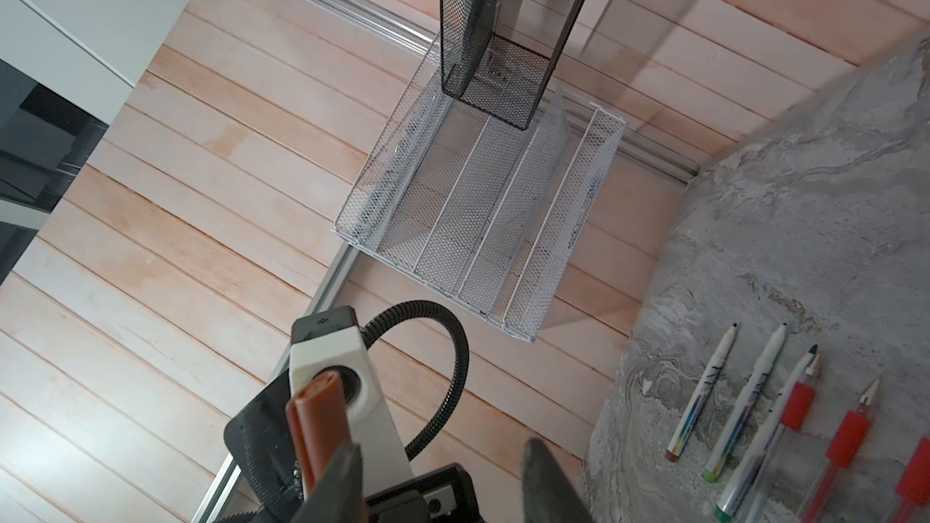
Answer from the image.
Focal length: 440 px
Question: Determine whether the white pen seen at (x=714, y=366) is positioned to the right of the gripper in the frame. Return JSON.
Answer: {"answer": true}

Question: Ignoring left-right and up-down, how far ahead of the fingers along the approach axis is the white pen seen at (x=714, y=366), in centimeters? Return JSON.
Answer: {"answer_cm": 24.6}

